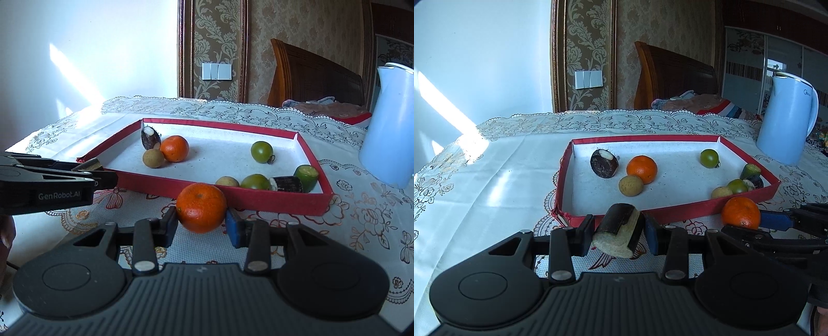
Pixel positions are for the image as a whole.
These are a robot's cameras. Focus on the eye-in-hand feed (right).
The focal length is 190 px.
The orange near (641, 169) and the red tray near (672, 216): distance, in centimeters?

8.5cm

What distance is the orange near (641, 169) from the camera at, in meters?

0.264m

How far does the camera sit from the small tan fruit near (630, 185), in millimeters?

241mm

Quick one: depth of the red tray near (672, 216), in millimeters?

201mm

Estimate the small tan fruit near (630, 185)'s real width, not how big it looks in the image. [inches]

1.2in

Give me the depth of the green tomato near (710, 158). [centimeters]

31.0cm

